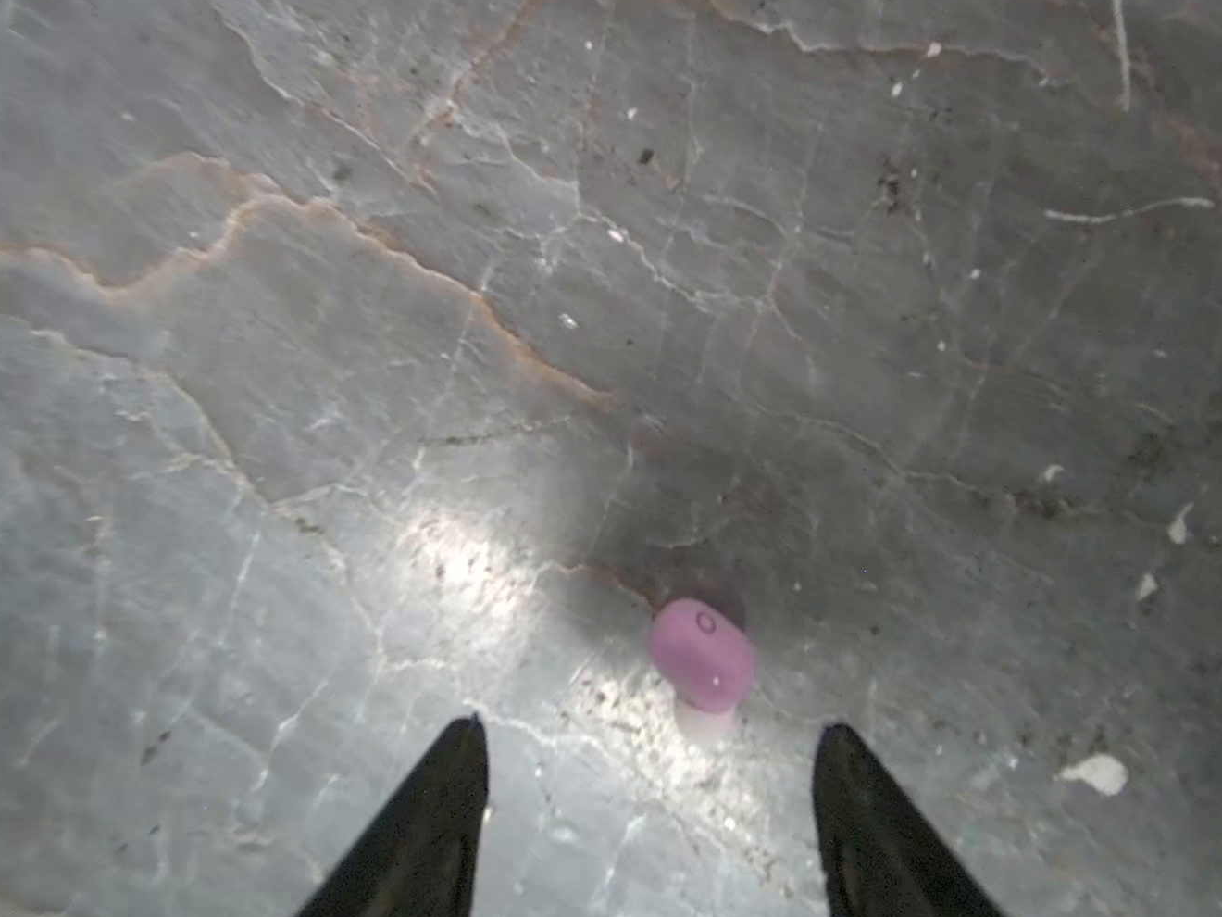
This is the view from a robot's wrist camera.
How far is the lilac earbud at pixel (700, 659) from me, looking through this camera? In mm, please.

Its depth is about 117 mm.

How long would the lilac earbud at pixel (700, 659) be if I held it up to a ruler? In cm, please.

I'd guess 2.3 cm.

